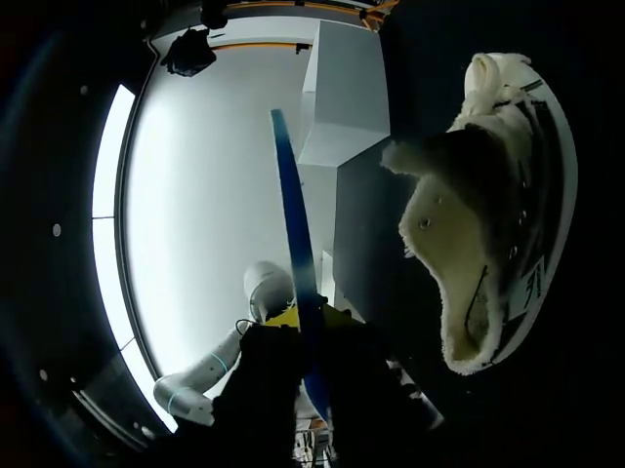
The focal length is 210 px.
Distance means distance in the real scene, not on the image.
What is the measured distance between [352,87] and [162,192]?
1623 millimetres

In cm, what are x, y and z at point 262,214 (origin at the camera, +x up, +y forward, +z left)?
(12.3, 143.9, 37.0)

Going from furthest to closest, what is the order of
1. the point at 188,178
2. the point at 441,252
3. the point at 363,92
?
1. the point at 188,178
2. the point at 363,92
3. the point at 441,252

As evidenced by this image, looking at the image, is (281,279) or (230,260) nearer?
(281,279)

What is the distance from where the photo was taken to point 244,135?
1349 millimetres

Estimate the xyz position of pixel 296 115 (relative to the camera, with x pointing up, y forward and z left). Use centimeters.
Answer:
(89.2, 138.7, 13.3)

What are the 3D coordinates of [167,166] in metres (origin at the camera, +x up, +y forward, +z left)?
(0.530, 1.281, 1.175)

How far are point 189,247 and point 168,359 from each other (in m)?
1.358

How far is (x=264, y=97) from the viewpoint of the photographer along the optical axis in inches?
52.21

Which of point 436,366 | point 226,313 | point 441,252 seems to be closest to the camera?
point 441,252

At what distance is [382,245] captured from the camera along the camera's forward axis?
36.8 centimetres

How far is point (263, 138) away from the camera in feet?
4.507

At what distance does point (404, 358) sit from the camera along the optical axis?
0.255m

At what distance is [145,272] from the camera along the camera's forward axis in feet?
4.400

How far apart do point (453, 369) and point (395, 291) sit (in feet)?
0.666

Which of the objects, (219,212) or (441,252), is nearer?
(441,252)

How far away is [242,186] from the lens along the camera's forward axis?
1.392 meters

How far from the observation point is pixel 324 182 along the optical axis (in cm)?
149.4

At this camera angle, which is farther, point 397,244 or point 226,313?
point 226,313

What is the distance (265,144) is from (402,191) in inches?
52.11

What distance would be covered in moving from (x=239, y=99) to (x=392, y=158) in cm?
170.4

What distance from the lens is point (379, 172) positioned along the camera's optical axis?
380 mm

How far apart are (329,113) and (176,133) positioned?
1.617 m
